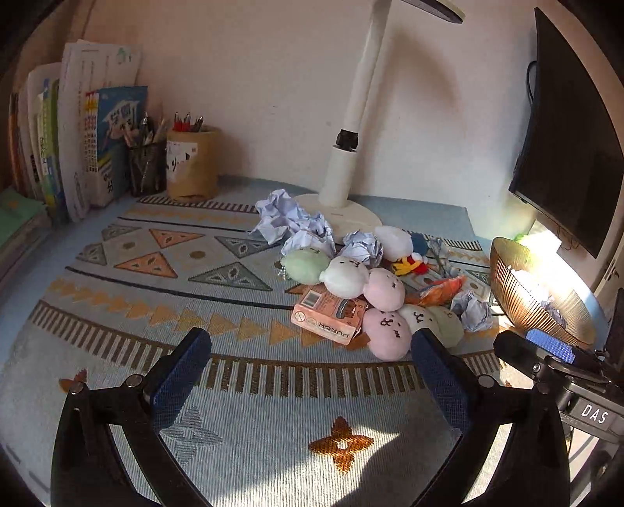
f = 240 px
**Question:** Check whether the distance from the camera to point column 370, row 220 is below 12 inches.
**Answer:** no

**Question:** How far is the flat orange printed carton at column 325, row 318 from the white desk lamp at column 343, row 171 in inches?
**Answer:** 10.0 inches

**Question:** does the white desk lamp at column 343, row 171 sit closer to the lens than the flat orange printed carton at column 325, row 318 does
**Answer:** no

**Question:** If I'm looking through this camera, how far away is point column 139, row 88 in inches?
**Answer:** 10.6 inches

